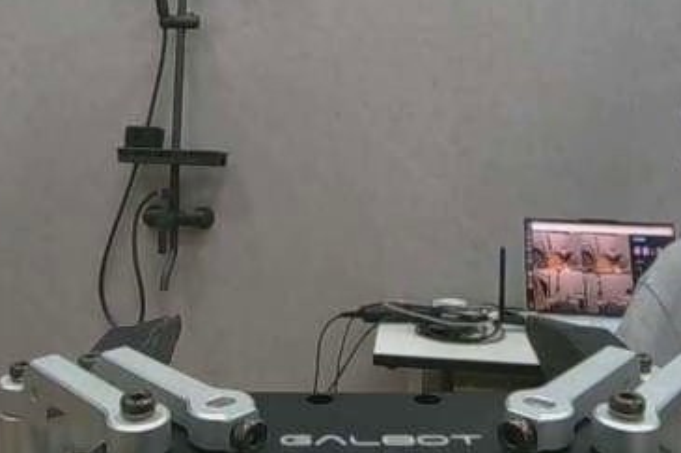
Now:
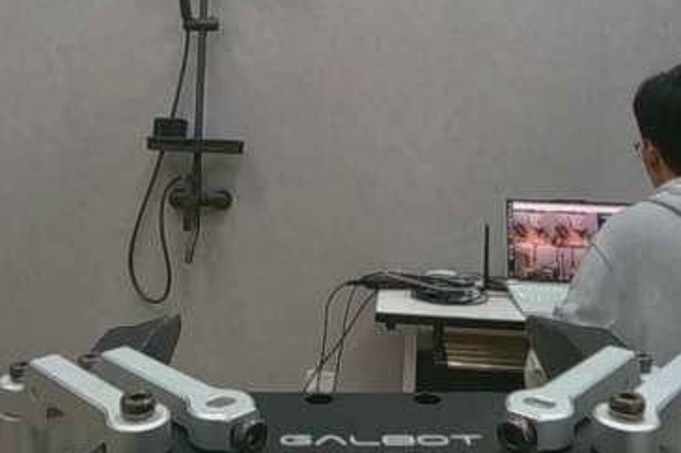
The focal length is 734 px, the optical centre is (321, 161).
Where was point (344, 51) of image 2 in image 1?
[339, 51]
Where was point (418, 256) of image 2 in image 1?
[424, 283]
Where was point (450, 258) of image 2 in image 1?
[460, 286]
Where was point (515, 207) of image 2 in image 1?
[535, 228]
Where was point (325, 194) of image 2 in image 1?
[318, 212]
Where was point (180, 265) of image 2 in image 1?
[155, 292]
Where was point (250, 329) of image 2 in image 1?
[234, 363]
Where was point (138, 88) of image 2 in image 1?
[110, 93]
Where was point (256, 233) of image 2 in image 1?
[241, 256]
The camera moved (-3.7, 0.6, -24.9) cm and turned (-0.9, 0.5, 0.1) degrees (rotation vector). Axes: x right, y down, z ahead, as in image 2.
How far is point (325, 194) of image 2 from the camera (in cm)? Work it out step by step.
Match in image 1: (318, 212)
Lens distortion: small
Corrected for the turn = (318, 212) rotated by (0.9, -0.5, -0.1) degrees = (312, 200)
Disparity in x = 312 - 325 = -13 px
Pixels from centre = 312 - 321 = -9 px
Depth = (focal length · move right - pixels from centre · move ahead) / disparity = (734 · (-3.7) - (-9) · (-24.9)) / (-13) = (-2715.8 - 224.1) / (-13) = -2939.9 / (-13) = 226.1 cm
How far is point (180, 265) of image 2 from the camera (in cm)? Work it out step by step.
Match in image 1: (155, 292)
Lens distortion: small
Corrected for the turn = (155, 292) rotated by (0.9, -0.5, -0.1) degrees = (149, 281)
Disparity in x = 149 - 180 = -31 px
Pixels from centre = 149 - 321 = -172 px
Depth = (focal length · move right - pixels from centre · move ahead) / disparity = (734 · (-3.7) - (-172) · (-24.9)) / (-31) = (-2715.8 - 4282.8) / (-31) = -6998.6 / (-31) = 225.8 cm
